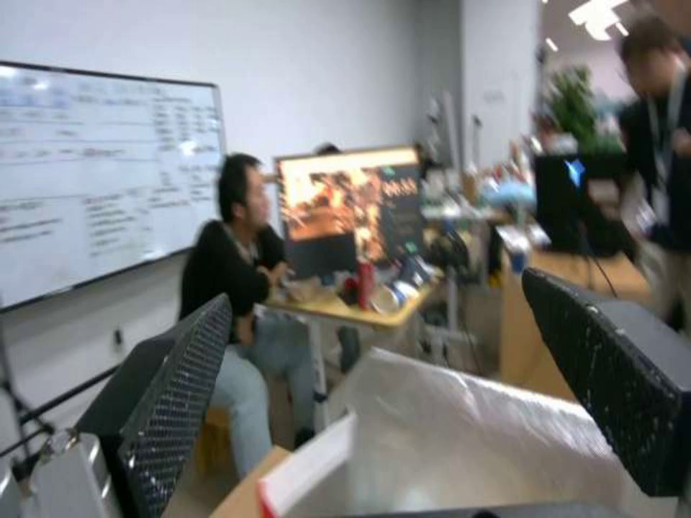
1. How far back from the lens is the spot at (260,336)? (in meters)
about 1.72 m
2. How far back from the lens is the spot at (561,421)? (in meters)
about 0.31 m
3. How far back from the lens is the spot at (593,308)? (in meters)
about 0.09 m
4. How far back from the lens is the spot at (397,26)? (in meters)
about 5.45 m
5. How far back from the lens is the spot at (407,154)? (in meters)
about 1.47 m
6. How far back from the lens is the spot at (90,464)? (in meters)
about 0.06 m
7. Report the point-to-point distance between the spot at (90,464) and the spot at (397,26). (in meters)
about 6.14 m
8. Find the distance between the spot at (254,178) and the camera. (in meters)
about 1.53 m
